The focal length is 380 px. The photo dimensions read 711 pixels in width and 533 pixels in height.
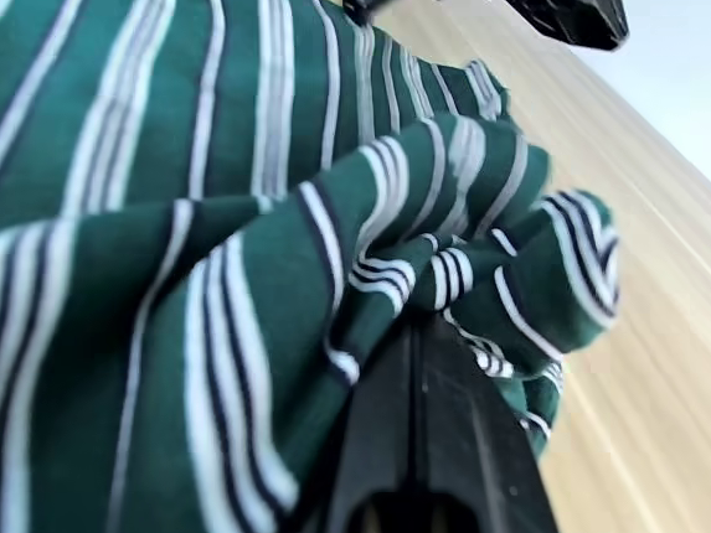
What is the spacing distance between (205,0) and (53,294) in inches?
5.55

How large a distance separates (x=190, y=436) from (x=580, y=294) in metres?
0.073

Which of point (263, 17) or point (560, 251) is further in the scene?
point (263, 17)

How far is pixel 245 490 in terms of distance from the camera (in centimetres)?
6.1

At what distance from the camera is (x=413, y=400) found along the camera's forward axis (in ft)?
0.192

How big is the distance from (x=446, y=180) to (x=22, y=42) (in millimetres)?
138

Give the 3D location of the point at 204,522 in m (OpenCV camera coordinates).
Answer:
(-0.024, 0.041, 0.059)

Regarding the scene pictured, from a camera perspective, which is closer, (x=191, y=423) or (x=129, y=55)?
(x=191, y=423)

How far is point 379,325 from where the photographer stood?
0.067 meters

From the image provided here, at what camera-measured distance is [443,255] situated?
3.19 inches

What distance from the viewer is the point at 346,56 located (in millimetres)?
173

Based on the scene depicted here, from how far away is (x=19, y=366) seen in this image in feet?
0.243

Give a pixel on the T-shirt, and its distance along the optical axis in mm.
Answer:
[498,213], 98 mm

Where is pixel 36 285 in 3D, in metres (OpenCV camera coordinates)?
(-0.061, 0.004, 0.076)

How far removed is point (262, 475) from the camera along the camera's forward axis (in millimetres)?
61

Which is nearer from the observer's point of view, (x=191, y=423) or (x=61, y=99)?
(x=191, y=423)

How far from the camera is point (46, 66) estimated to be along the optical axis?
12.5cm

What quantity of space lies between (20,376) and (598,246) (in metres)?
0.111
